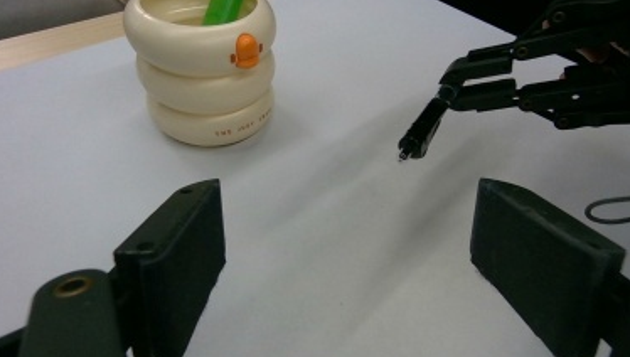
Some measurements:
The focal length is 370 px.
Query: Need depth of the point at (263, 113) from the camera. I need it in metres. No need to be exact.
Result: Roughly 0.29 metres from the viewpoint.
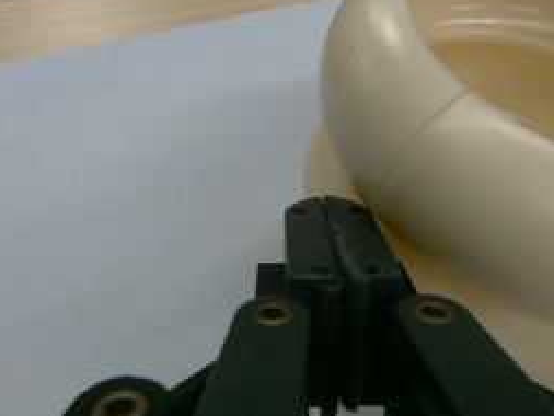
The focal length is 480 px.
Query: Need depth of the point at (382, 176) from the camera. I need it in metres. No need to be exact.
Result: Roughly 0.09 metres from the viewpoint.
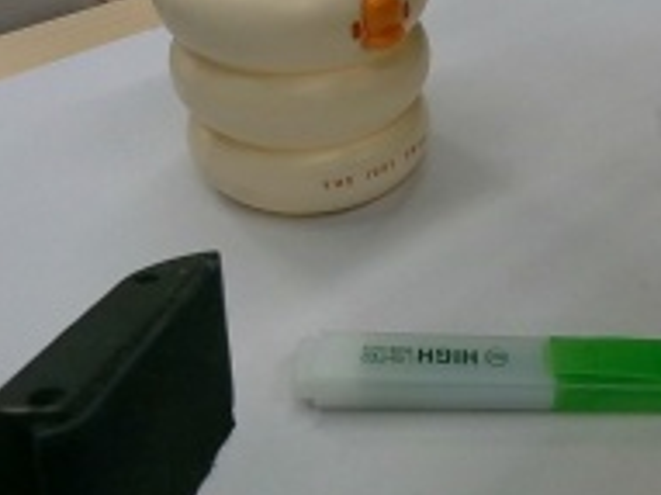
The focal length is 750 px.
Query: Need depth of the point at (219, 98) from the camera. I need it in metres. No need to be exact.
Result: Roughly 0.28 metres from the viewpoint.
